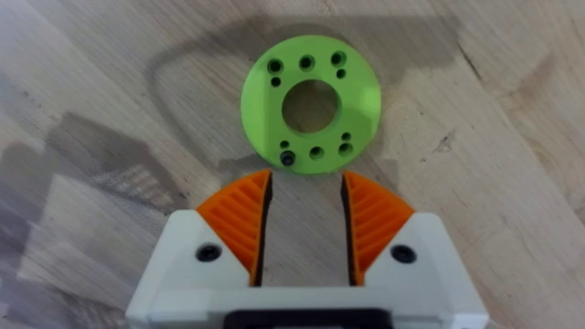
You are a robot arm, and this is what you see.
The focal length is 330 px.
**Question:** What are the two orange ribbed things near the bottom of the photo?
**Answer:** They are the fingers of the gripper.

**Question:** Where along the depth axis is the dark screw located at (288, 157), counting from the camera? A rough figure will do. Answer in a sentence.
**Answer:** Judging by eye, the dark screw located at (288, 157) is 22cm from the camera.

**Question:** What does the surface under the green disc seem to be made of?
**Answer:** It seems to be made of wood.

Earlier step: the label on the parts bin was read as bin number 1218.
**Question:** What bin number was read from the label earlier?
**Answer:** Bin number 1218.

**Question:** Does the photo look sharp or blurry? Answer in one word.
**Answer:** Blurry.

